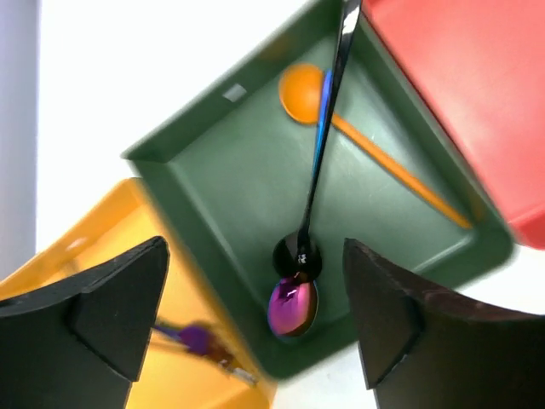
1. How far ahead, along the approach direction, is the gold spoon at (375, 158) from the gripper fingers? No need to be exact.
0.11 m
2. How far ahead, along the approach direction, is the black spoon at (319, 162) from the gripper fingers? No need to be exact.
0.11 m
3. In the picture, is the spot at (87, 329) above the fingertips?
no
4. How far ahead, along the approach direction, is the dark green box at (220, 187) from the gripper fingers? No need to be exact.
0.12 m
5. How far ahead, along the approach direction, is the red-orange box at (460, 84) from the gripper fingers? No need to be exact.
0.14 m
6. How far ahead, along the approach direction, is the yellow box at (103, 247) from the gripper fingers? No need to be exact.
0.09 m
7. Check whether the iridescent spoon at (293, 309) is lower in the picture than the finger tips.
yes
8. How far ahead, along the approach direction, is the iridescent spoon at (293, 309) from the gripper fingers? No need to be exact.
0.02 m
